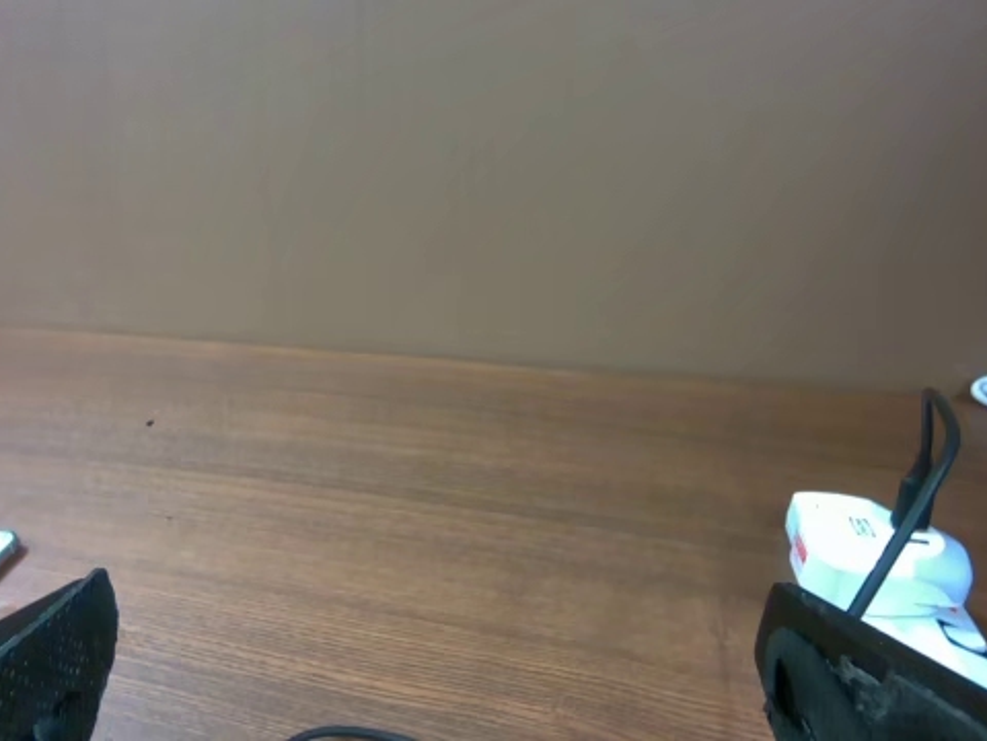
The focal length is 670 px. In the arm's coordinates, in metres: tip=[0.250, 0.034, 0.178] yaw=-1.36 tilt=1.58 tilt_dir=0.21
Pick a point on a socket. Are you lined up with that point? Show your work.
Socket: at (866, 546)
Where the gripper would land if it went straight down: below the picture
Offset right in the picture ≈ 0.195 m
Offset up in the picture ≈ 0.172 m
Picture right, in the arm's axes = (cos(yaw), sin(yaw)) = (cos(-1.36), sin(-1.36)) = (0.209, -0.978)
Picture up, in the arm's axes = (-sin(yaw), cos(yaw)) = (0.978, 0.209)
Move = offset right × picture right + offset up × picture up = 0.195 × (0.209, -0.978) + 0.172 × (0.978, 0.209) = (0.209, -0.155) m
New position = tip + move = (0.250, 0.034) + (0.209, -0.155) = (0.459, -0.121) m
Distance to move = √(0.209² + (-0.155)²) = 0.260 m
Lined up (within 0.02 m)? 0.260 ≥ 0.02, so no
